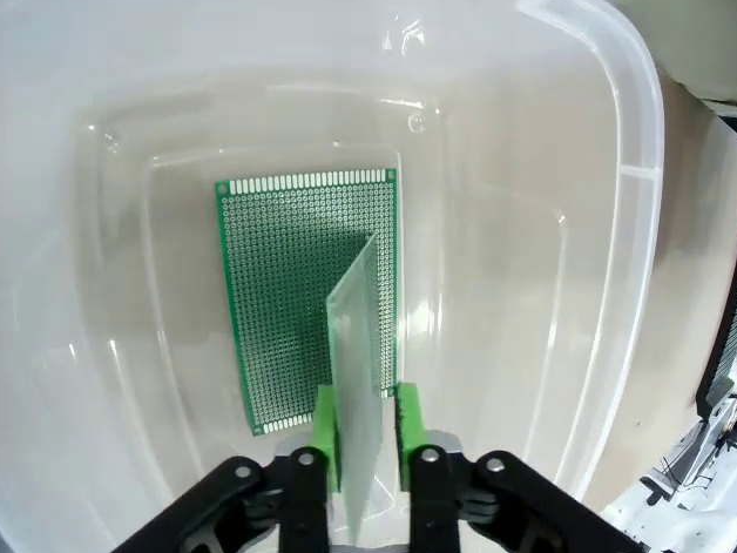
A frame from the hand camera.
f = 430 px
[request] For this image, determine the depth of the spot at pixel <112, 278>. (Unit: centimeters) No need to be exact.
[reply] I'd estimate 14 centimeters.
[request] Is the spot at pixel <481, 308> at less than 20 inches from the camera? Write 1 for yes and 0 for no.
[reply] 1
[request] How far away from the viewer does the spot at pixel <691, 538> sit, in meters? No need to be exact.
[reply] I'd estimate 0.59 meters.
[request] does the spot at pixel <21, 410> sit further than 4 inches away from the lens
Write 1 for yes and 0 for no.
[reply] 1
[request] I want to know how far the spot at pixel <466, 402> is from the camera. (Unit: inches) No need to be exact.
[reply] That's 10 inches.
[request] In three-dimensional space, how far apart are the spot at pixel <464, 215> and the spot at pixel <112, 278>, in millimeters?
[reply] Straight line: 166 millimeters.
